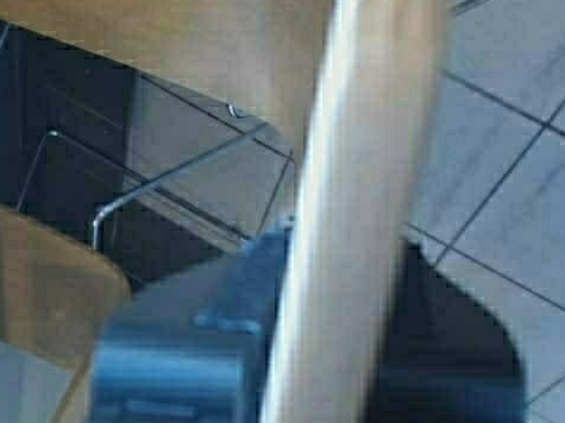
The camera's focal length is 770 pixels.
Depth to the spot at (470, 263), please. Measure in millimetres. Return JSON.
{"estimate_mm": 1112}
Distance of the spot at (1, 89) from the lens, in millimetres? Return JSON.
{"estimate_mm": 1200}
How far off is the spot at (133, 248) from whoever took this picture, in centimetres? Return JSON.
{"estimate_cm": 137.6}
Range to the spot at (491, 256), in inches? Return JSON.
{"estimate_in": 42.9}
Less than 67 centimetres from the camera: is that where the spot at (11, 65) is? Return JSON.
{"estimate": false}
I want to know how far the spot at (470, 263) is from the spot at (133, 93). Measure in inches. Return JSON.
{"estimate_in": 21.4}
